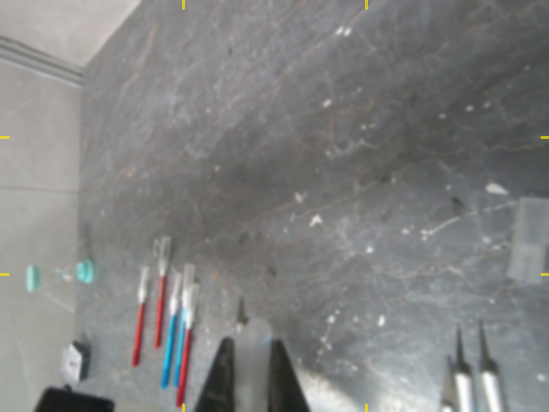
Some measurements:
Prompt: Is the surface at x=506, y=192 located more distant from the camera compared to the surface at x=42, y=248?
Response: No

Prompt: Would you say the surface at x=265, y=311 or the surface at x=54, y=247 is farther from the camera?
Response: The surface at x=54, y=247

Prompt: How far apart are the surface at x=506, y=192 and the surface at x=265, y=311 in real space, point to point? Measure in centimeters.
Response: 19.4 cm

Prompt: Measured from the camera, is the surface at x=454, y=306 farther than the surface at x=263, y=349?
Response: Yes

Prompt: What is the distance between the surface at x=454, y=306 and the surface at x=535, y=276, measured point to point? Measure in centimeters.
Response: 4.1 cm

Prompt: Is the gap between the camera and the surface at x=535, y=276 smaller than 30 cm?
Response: Yes

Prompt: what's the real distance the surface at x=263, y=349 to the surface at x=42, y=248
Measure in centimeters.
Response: 72.5 cm

